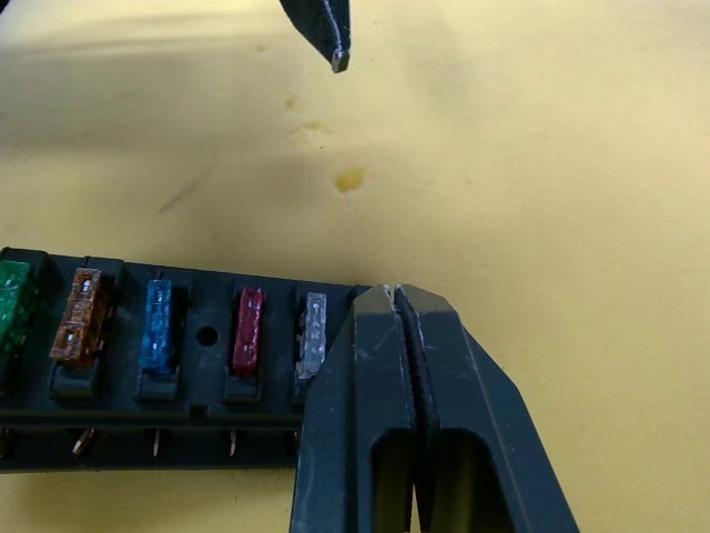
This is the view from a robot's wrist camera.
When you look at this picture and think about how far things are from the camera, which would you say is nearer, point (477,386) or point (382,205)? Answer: point (477,386)
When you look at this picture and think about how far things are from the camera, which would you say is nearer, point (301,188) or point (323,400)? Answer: point (323,400)
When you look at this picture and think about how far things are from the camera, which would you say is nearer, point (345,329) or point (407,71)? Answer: point (345,329)
